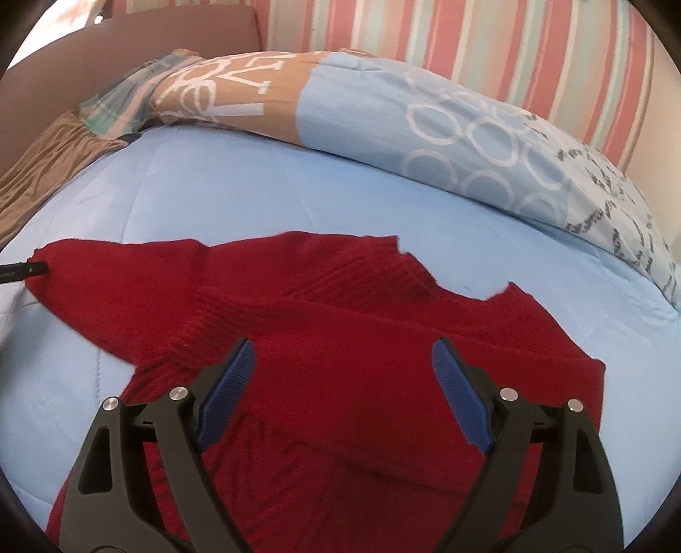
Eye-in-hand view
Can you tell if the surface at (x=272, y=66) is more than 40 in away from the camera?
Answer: No
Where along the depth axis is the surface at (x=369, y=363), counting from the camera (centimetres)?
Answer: 17.3 cm
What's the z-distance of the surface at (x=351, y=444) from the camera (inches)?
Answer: 5.3 in
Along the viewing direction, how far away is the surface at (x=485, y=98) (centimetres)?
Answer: 45.7 cm
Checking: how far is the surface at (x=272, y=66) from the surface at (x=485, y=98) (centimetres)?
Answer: 49.1 cm
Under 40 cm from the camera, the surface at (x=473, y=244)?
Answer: Yes
